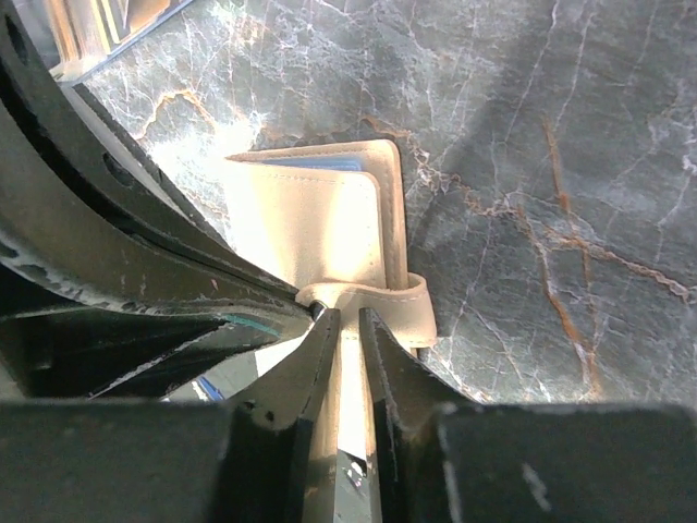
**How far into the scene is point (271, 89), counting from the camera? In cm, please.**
about 16.7cm

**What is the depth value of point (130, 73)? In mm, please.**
about 229mm

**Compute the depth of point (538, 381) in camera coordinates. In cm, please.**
about 13.0cm

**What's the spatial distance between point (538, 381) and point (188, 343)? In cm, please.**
about 9.7cm

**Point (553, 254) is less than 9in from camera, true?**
yes

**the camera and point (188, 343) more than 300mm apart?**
no

